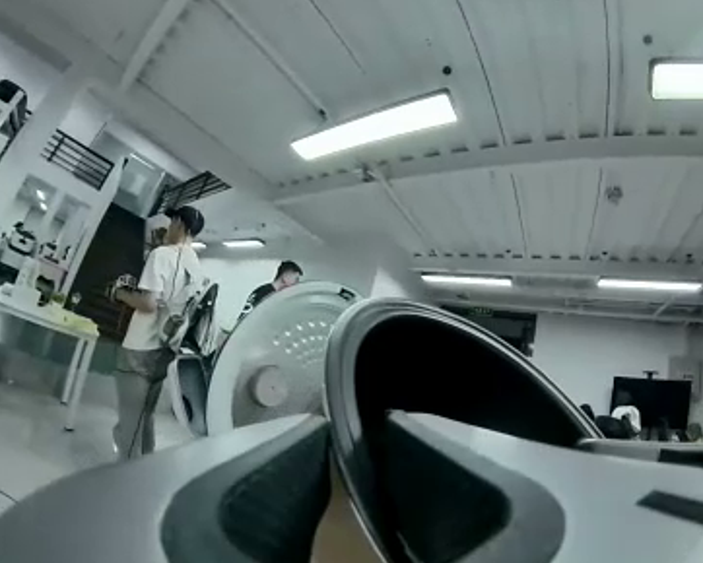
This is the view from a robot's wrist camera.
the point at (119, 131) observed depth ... 5.22 m
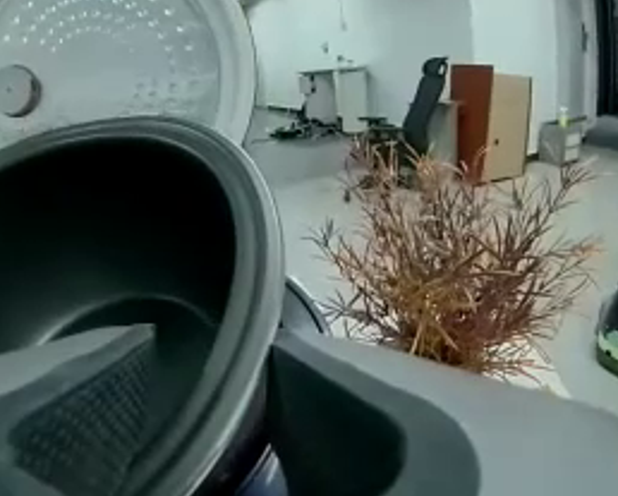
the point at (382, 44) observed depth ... 3.46 m
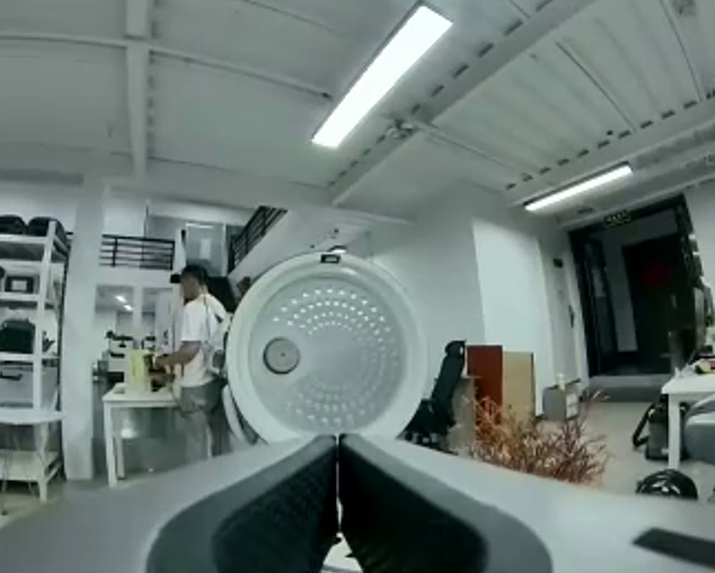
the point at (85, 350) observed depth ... 2.24 m
